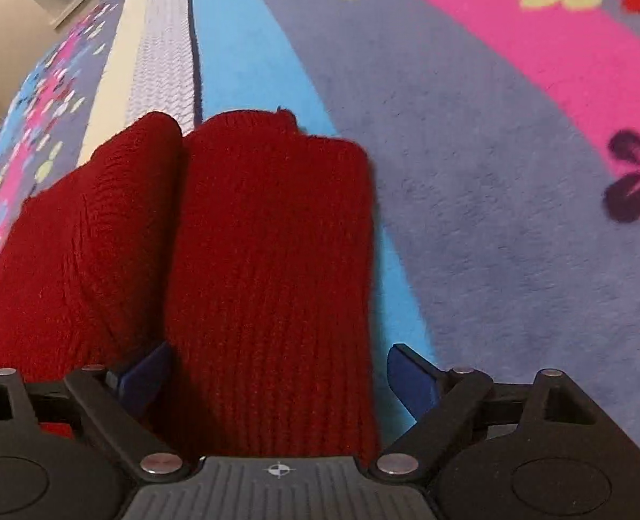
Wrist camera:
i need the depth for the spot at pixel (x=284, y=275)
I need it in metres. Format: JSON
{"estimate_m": 0.160}
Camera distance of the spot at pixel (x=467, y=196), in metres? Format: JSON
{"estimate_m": 0.188}
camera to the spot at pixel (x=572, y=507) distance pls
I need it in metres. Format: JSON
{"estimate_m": 0.043}
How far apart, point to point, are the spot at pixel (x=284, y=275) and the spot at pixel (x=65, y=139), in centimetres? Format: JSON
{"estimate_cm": 53.9}
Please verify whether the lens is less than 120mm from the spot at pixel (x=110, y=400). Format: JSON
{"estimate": true}
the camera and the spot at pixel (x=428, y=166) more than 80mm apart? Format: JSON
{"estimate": true}
